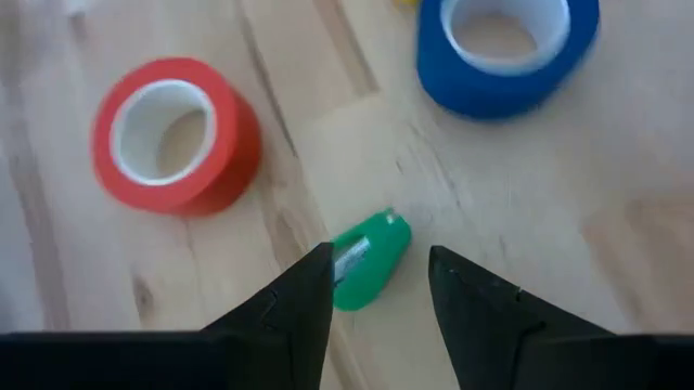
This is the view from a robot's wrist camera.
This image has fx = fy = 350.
(1) Find the depth of the small green stapler.
Solution: About 11.9 cm from the camera.
(2) For alignment with the blue tape at (504, 49), how should the TCP move across and up or down in its own frame?
Solution: 5.4 cm right and 6.4 cm up, roughly.
(3) right of the claw: the red tape at (174, 135)? True or false?
Solution: False
(4) I'd like to know the vertical offset, gripper frame, from my fingers' line to the red tape at (174, 135).
Solution: Target offset 2.8 cm up.
(5) Q: lateral offset of the small green stapler from the end effector's fingertips.
Solution: Should be 0.4 cm left.
